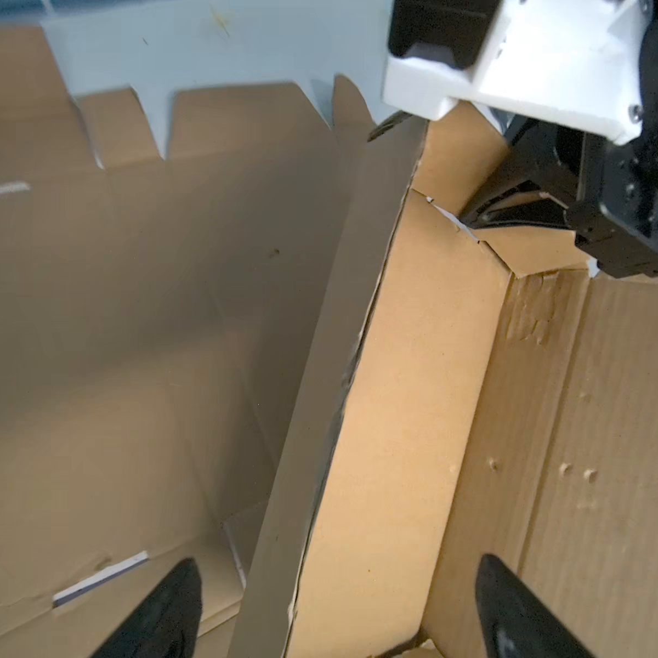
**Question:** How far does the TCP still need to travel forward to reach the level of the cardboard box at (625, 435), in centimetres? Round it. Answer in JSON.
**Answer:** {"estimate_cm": 12}

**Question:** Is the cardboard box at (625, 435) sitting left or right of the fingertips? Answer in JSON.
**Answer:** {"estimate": "right"}

